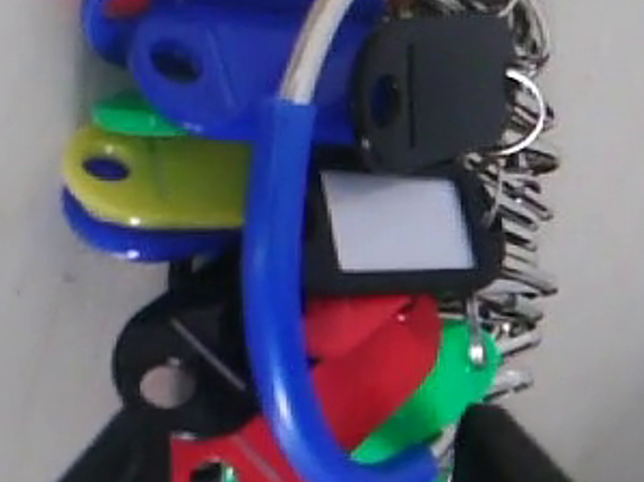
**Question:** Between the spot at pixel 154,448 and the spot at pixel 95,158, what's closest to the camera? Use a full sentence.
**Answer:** Looking at the spot at pixel 154,448 and the spot at pixel 95,158, what sits nearer the lens is the spot at pixel 154,448.

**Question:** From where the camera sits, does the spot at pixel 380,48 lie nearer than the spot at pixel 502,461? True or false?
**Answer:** false

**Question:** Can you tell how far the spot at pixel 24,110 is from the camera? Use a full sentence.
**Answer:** The z-distance from the camera to the spot at pixel 24,110 is 0.15 m.

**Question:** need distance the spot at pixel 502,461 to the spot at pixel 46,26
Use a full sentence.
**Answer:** The actual distance between the spot at pixel 502,461 and the spot at pixel 46,26 is close to 0.09 m.

